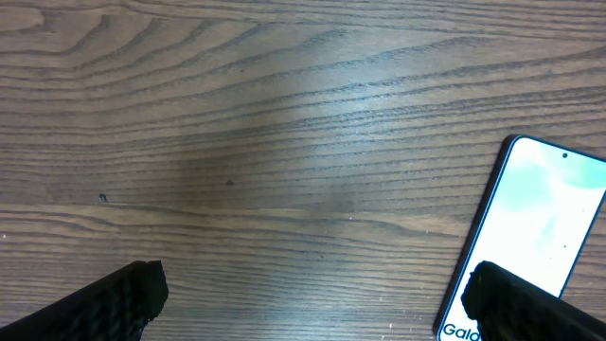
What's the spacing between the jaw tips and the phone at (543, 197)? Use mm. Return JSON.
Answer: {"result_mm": 196}
